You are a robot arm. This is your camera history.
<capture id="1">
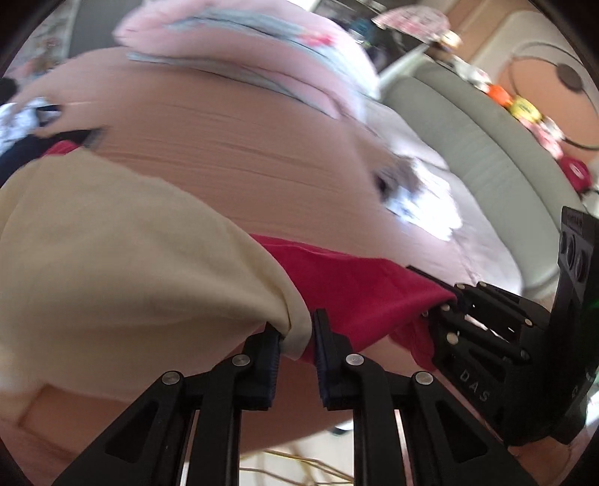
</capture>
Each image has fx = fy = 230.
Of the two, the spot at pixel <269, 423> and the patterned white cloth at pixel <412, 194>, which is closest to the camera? the spot at pixel <269, 423>
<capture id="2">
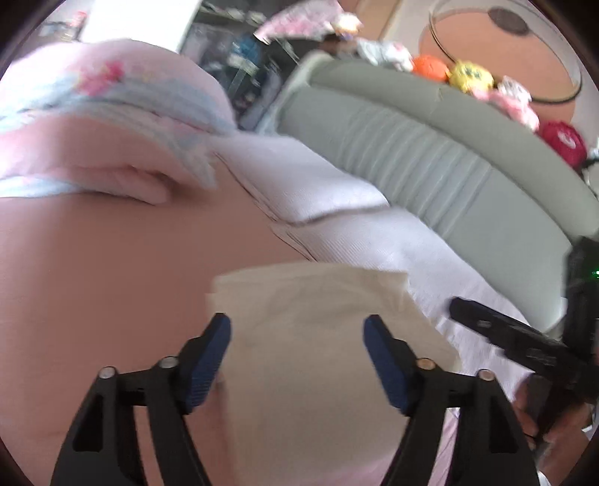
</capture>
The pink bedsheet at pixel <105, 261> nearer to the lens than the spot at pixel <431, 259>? yes
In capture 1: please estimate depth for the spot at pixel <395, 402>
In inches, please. around 2.6 inches
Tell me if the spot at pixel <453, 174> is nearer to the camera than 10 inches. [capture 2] no
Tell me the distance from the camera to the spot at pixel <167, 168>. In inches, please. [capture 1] around 11.5 inches
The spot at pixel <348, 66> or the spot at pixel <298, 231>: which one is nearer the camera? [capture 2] the spot at pixel <298, 231>
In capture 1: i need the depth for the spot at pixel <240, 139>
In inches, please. around 16.0 inches
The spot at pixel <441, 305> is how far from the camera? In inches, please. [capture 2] around 15.2 inches
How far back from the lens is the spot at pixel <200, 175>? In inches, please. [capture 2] around 17.2 inches
